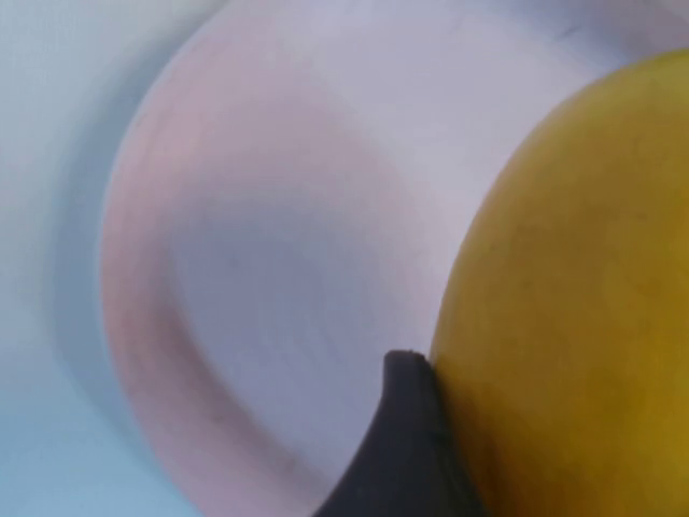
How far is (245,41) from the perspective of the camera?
17.0cm

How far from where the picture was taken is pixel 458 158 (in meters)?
0.178

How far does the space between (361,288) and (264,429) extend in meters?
0.054

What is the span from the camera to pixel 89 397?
0.677ft

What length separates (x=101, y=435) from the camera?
20.9cm

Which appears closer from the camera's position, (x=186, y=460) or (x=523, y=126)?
(x=523, y=126)

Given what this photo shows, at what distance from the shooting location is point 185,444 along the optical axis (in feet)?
0.676

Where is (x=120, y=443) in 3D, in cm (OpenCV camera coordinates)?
(-7.0, 5.4, 20.9)

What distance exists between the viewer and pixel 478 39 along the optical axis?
17.2cm

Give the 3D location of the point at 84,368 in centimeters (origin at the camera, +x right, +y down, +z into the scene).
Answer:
(-8.0, 3.0, 20.5)

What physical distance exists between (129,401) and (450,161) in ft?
0.400

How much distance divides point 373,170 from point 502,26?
0.162 feet

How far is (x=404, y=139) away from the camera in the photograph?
7.04 inches

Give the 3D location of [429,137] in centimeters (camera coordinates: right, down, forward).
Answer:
(2.4, -3.7, 17.8)

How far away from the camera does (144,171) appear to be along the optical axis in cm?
18.2

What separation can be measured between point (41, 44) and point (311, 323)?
0.365ft

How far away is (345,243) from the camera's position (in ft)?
0.606

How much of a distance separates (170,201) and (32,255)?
50 mm

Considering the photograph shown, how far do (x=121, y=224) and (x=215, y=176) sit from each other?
0.098 ft
